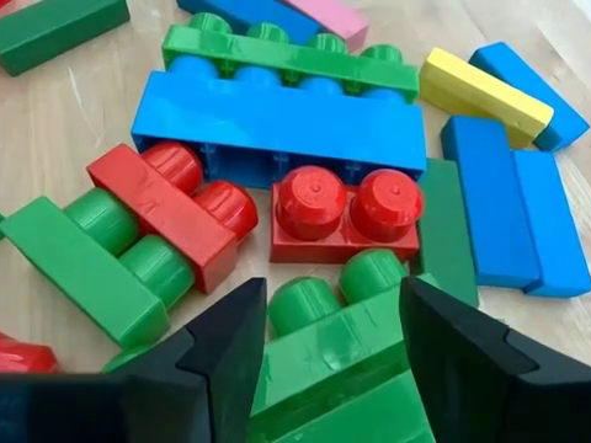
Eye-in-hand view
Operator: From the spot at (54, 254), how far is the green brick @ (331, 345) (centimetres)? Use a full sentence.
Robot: In the real scene, the spot at (54, 254) and the green brick @ (331, 345) are separated by 10.1 centimetres, point to point.
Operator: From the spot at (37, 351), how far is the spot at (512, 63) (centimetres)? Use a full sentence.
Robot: In the real scene, the spot at (37, 351) and the spot at (512, 63) are separated by 27.5 centimetres, point to point.
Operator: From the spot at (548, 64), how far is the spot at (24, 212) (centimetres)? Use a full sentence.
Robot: In the real scene, the spot at (548, 64) and the spot at (24, 212) are separated by 31.0 centimetres, point to point.
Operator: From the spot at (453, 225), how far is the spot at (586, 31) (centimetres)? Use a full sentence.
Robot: In the real scene, the spot at (453, 225) and the spot at (586, 31) are separated by 22.5 centimetres, point to point.
